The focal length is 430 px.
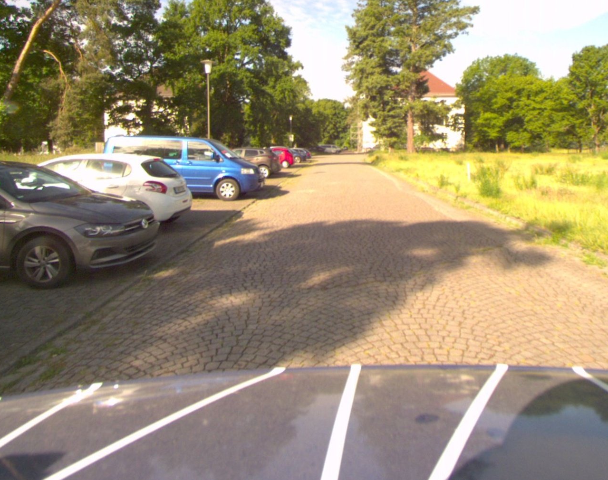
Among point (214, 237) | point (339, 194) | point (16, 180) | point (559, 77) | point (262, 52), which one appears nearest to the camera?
point (16, 180)

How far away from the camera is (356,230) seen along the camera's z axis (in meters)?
8.66

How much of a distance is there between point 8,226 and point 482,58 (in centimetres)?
8072

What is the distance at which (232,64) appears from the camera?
187 ft

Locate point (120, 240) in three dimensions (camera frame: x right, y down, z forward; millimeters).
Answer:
(-2195, -47, 5755)

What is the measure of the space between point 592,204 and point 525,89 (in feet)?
167

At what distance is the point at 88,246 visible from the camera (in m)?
5.55

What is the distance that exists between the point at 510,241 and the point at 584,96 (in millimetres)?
46669

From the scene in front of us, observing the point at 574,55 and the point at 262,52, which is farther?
the point at 262,52

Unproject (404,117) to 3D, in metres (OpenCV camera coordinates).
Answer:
(13.99, -16.66, 56.30)

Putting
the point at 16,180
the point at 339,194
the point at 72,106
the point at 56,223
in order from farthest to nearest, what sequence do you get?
the point at 72,106
the point at 339,194
the point at 16,180
the point at 56,223

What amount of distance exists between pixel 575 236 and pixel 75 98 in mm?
38493

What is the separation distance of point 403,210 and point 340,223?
105 inches

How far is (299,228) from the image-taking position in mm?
9184

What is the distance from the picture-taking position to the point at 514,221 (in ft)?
28.6

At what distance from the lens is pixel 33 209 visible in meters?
5.86

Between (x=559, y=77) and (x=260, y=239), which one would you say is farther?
(x=559, y=77)

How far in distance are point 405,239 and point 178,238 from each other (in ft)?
14.4

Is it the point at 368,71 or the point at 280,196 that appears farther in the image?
the point at 368,71

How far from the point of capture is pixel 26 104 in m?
42.5

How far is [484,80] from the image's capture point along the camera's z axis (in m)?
67.2

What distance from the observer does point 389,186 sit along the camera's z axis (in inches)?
690

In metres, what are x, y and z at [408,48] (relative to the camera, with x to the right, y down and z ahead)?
(13.57, -24.44, 51.32)
